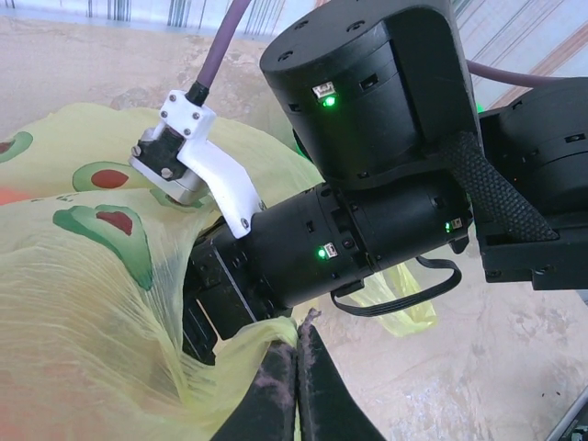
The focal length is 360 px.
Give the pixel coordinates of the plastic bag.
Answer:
(83, 312)

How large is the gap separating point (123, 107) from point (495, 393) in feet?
1.880

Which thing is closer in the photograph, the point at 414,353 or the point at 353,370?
the point at 353,370

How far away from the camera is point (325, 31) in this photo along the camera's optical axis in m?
0.127

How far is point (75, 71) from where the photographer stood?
1.380 feet

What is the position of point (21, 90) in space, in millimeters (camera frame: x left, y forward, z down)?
(288, 379, -137)

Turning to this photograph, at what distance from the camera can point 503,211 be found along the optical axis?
0.138 m

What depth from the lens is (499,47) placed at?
0.715 m

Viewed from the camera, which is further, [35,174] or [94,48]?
[94,48]

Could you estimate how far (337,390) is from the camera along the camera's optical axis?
67 millimetres

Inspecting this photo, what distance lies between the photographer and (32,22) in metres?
0.433

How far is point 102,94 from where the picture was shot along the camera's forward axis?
420 mm

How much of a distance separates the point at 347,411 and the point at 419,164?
10.6 cm

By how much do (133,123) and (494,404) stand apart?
0.512 m

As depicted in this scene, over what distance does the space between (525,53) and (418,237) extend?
724 millimetres

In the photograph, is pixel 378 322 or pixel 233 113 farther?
pixel 233 113

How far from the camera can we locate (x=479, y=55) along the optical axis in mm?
747

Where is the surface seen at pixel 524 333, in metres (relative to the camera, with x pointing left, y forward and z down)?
(-0.342, 0.518, 0.169)
